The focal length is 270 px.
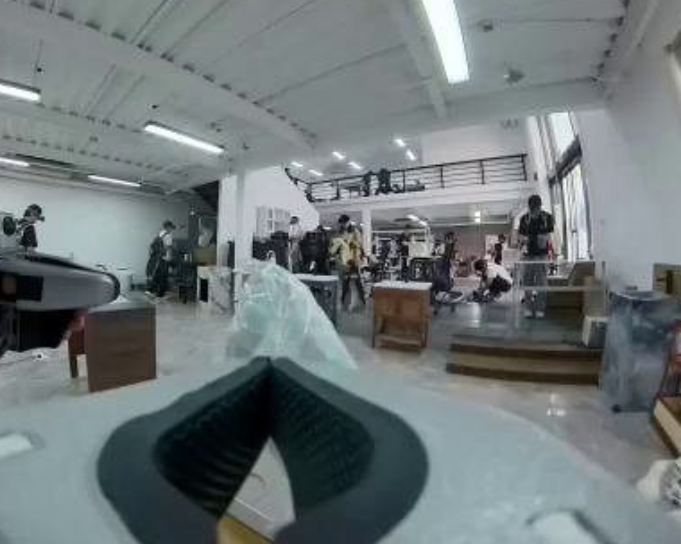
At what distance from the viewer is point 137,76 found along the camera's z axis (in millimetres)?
1760

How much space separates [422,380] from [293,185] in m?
4.643

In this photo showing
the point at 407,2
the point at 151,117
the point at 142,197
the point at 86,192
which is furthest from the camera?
the point at 142,197

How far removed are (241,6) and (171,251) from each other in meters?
4.872

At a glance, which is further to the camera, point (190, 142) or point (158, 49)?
point (190, 142)

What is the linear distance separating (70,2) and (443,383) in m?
4.402

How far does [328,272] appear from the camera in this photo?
4746mm

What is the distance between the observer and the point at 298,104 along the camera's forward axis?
2.834m

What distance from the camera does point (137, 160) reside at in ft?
12.942

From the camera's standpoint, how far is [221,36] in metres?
1.544

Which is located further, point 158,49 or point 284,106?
point 284,106

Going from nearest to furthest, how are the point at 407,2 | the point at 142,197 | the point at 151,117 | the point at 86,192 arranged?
the point at 407,2 → the point at 151,117 → the point at 86,192 → the point at 142,197

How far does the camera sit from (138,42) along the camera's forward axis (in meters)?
1.328

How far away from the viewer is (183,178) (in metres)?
4.789

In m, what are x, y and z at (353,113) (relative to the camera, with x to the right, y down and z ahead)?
(0.255, -2.021, 3.185)

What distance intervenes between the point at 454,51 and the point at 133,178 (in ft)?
19.279

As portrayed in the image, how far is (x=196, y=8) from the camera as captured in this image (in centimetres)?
118.8

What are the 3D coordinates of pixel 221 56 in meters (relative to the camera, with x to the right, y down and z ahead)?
(-0.981, -1.938, 1.785)

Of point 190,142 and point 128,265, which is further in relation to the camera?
point 128,265

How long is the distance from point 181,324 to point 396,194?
486.7 cm

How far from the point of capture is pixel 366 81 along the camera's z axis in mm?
2480

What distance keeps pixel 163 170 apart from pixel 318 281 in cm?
392.1

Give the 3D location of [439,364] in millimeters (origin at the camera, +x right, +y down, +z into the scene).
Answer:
(1077, 990, 2958)
